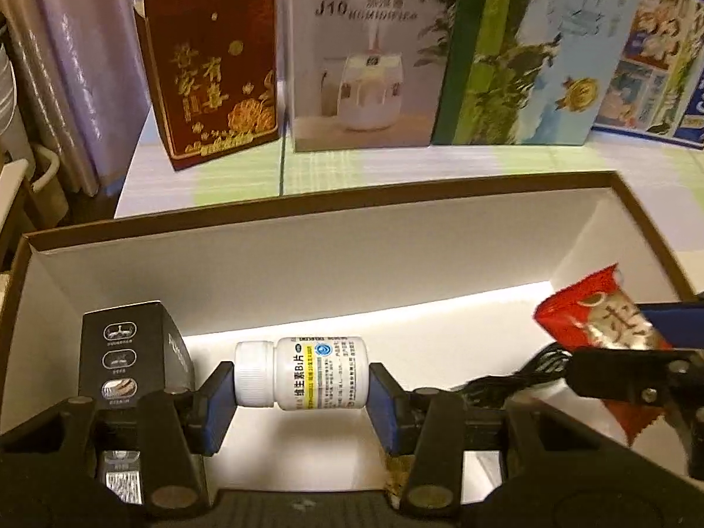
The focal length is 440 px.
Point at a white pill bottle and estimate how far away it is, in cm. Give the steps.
Location: (292, 373)
Edges: (235, 373), (368, 373)
Size in pixels = 368 - 235 = 133 px
Real size ~ 4.4 cm
Distance from the camera = focal length * real size / size in pixels = 440 * 4.4 / 133 = 14.6 cm
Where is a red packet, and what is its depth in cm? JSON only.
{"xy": [589, 312], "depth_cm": 13.6}
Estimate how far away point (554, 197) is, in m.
0.221
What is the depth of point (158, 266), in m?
0.216
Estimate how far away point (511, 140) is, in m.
0.406
